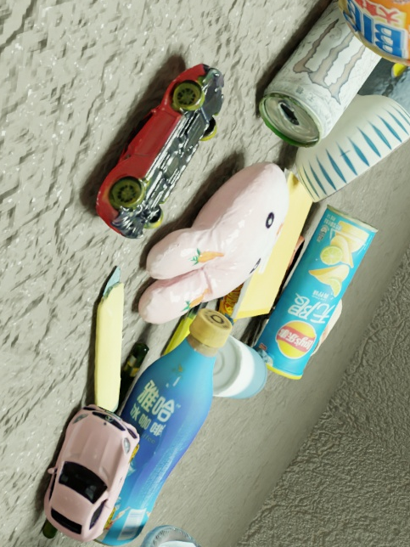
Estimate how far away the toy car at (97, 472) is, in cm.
58.6
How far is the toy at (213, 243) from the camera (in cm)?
59.9
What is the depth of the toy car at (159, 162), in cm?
43.2
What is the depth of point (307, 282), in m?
0.925
